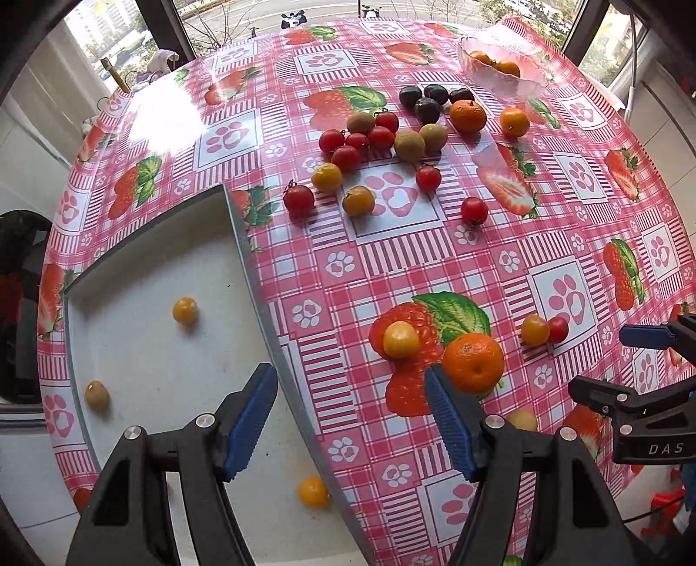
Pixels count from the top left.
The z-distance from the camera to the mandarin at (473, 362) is 139 mm.
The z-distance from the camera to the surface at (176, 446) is 60 mm.
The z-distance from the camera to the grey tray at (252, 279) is 172 mm.
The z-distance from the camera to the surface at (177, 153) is 223 mm.
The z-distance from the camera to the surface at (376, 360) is 172 mm.
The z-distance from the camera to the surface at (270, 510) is 143 mm.
